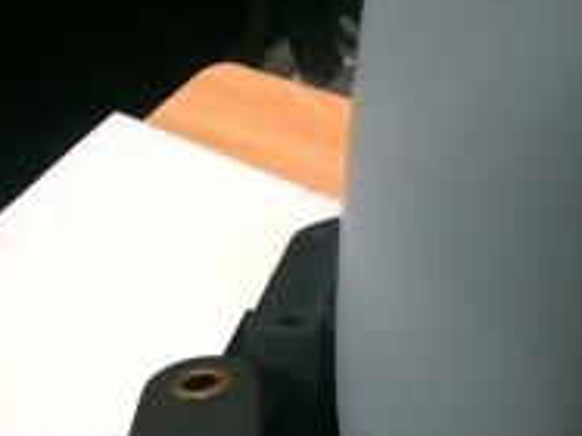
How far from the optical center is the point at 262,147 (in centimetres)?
51.1

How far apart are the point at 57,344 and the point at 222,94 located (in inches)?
9.54

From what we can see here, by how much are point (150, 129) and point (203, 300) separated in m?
0.178

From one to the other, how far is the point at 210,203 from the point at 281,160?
67 mm

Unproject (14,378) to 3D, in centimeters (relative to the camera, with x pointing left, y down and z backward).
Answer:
(15.1, 9.0, -40.8)

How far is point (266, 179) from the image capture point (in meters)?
0.455

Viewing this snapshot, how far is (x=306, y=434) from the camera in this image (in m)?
0.080

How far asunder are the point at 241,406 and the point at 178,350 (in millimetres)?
322

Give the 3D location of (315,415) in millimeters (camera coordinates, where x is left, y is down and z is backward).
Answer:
(-3, 23, -80)

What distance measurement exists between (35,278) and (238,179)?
138mm

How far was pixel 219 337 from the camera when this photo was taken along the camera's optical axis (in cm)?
38.0

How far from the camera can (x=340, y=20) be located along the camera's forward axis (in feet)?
5.060

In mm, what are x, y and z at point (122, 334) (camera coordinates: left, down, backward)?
(92, 67, -405)

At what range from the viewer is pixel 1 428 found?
388 mm

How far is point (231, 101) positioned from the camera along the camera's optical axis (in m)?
0.559

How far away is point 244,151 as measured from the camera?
513 millimetres

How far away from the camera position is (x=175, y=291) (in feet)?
1.359
